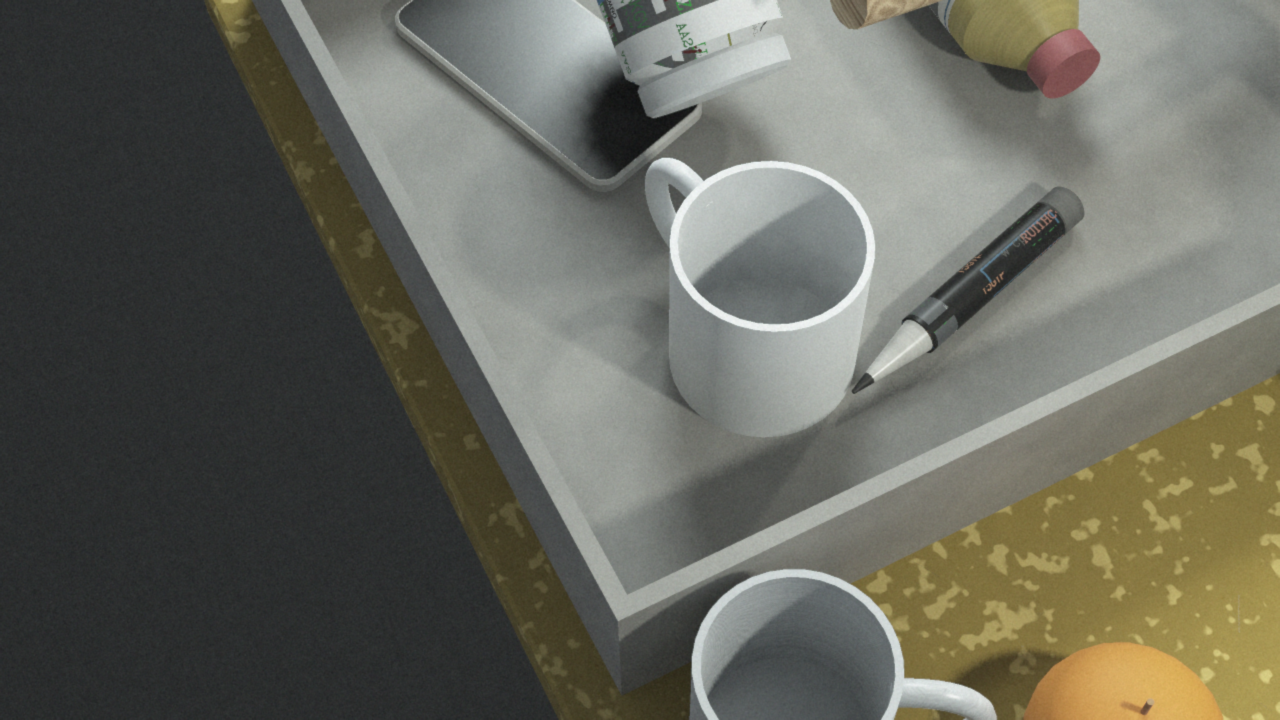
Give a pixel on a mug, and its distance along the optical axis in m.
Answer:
(762, 274), 0.801 m

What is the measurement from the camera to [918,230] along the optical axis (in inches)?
32.28

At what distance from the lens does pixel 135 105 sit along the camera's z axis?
6.599 ft

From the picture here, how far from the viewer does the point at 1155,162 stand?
2.748ft

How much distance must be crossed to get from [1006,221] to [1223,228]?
96 mm

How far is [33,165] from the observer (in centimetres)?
197.1

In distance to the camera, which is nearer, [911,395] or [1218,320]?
[1218,320]

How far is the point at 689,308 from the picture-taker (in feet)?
2.34

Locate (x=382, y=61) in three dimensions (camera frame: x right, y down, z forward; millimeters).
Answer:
(-122, -141, 872)

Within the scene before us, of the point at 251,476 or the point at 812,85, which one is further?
the point at 251,476

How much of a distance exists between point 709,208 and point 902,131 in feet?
0.48

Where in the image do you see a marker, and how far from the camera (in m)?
(978, 282), 0.784 m

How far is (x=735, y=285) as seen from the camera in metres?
0.80

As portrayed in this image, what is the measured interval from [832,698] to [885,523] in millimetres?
71

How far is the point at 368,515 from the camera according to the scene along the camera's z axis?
1.76 metres

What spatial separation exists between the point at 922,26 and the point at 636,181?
163mm

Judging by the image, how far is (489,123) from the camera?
2.796 ft

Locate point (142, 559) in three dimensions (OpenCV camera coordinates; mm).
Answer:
(-468, 188, 1737)

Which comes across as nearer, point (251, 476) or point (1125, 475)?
point (1125, 475)
